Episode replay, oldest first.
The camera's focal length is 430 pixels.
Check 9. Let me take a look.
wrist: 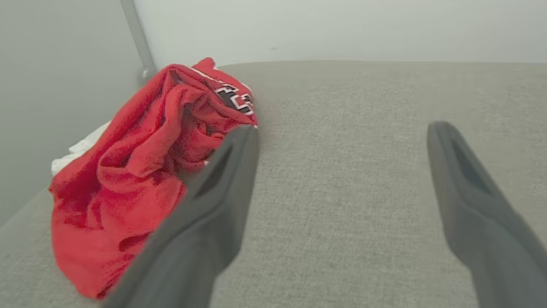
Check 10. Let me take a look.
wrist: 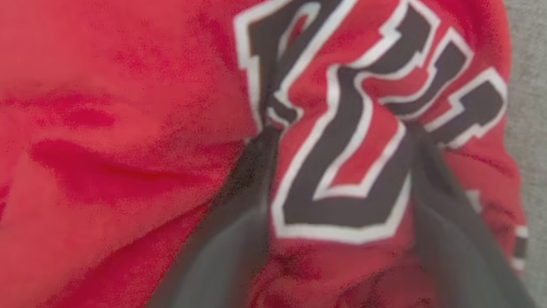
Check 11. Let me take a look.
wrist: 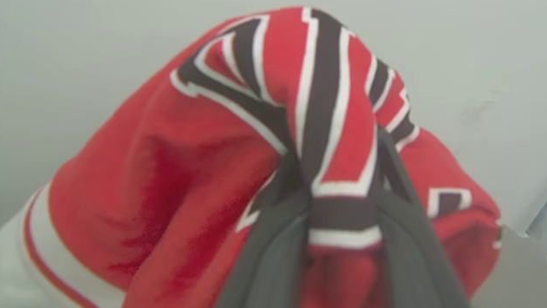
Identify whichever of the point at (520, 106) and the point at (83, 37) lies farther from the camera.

the point at (520, 106)

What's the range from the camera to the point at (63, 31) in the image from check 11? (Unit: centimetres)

Approximately 48 cm.

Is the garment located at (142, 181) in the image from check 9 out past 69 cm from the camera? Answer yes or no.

no

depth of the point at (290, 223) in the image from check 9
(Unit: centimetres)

Looks like 29 cm.

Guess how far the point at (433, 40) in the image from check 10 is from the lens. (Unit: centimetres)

About 8 cm.

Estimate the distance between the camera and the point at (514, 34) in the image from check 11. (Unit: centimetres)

65 cm from the camera.

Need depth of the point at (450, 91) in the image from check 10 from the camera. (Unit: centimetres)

Close to 9 cm.

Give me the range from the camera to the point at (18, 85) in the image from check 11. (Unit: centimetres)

50 cm.

